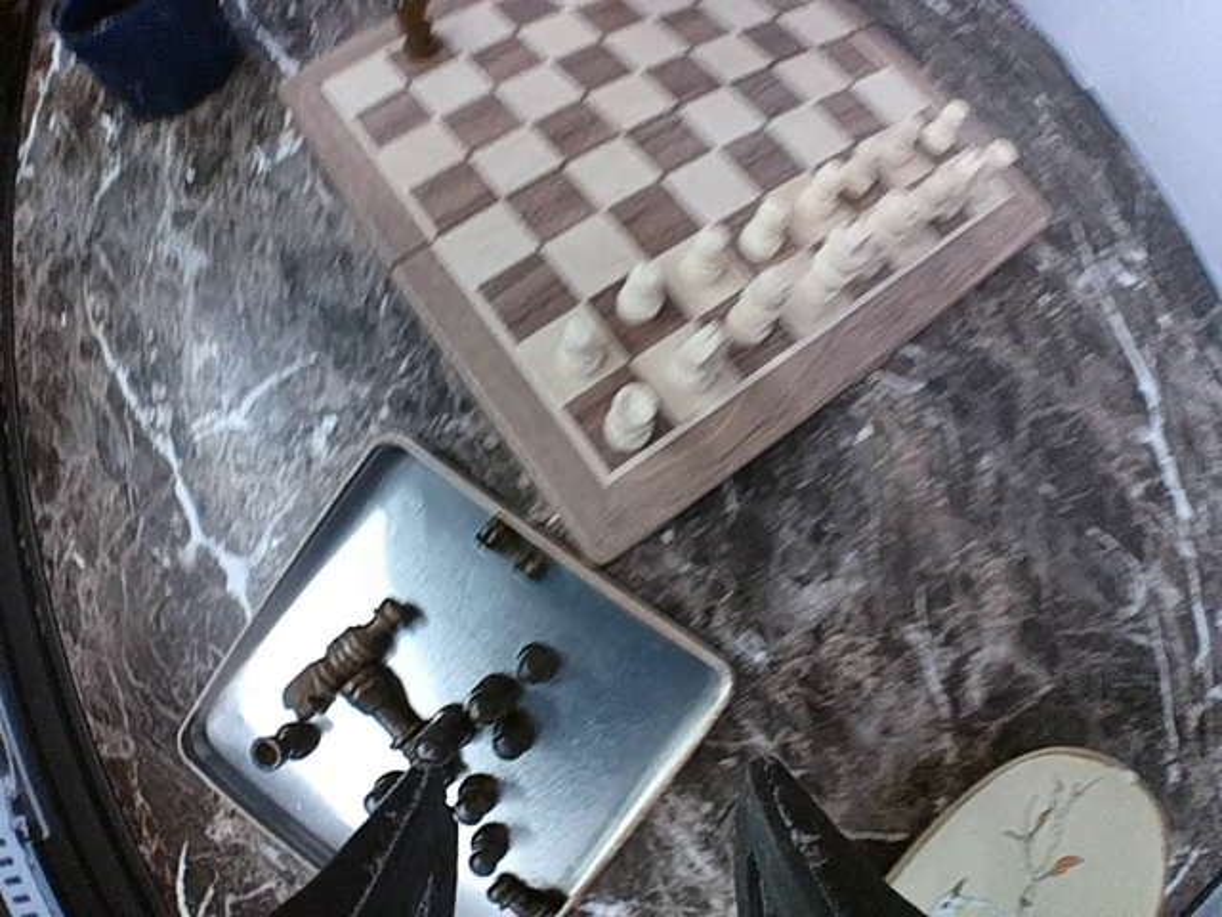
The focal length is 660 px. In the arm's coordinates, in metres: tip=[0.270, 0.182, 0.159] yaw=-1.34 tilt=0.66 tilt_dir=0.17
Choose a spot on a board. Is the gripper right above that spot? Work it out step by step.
Board: at (562, 151)
Where the gripper would land: (580, 680)
Gap right in the image ≈ -0.008 m
Gap up in the image ≈ 0.216 m
Image right, in the arm's axes = (cos(yaw), sin(yaw)) = (cos(-1.34), sin(-1.34)) = (0.229, -0.973)
Image up, in the arm's axes = (-sin(yaw), cos(yaw)) = (0.973, 0.229)
Move = gap right · image right + gap up · image up = -0.008 · (0.229, -0.973) + 0.216 · (0.973, 0.229) = (0.208, 0.057) m
Goal = tip + move = (0.270, 0.182) + (0.208, 0.057) = (0.478, 0.239) m
Length of the move = √(0.208² + 0.057²) = 0.216 m
Lined up (within 0.02 m)? 0.216 ≥ 0.02, so no
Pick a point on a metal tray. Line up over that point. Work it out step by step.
Metal tray: at (638, 692)
Where the gripper would land: (580, 680)
Gap right in the image ≈ 0.022 m
Gap up in the image ≈ -0.005 m
Image right, in the arm's axes = (cos(yaw), sin(yaw)) = (cos(-1.34), sin(-1.34)) = (0.229, -0.973)
Image up, in the arm's axes = (-sin(yaw), cos(yaw)) = (0.973, 0.229)
Move = gap right · image right + gap up · image up = 0.022 · (0.229, -0.973) + (-0.005) · (0.973, 0.229) = (0.000, -0.023) m
Goal = tip + move = (0.270, 0.182) + (0.000, -0.023) = (0.270, 0.159) m
Length of the move = √(0.000² + (-0.023)²) = 0.023 m
Lined up to begin with (within 0.02 m)? 0.023 ≥ 0.02, so no
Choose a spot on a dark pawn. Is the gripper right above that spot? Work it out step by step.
Dark pawn: at (294, 740)
Where the gripper would land: (580, 680)
Gap right in the image ≈ -0.112 m
Gap up in the image ≈ -0.027 m
Image right, in the arm's axes = (cos(yaw), sin(yaw)) = (cos(-1.34), sin(-1.34)) = (0.229, -0.973)
Image up, in the arm's axes = (-sin(yaw), cos(yaw)) = (0.973, 0.229)
Move = gap right · image right + gap up · image up = -0.112 · (0.229, -0.973) + (-0.027) · (0.973, 0.229) = (-0.052, 0.103) m
Goal = tip + move = (0.270, 0.182) + (-0.052, 0.103) = (0.218, 0.285) m
Length of the move = √((-0.052)² + 0.103²) = 0.115 m
Lined up (within 0.02 m)? 0.115 ≥ 0.02, so no
